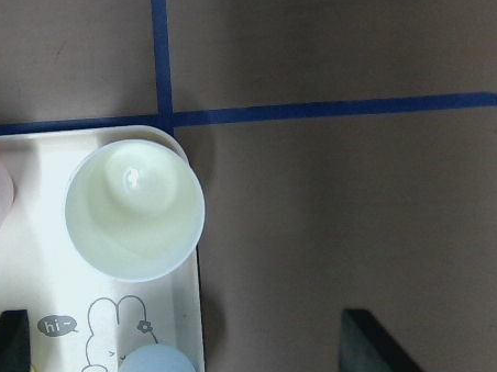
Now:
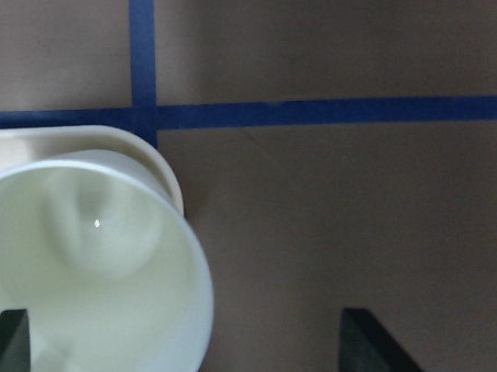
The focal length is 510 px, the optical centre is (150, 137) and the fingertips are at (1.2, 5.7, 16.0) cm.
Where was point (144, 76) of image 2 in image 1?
[165, 95]
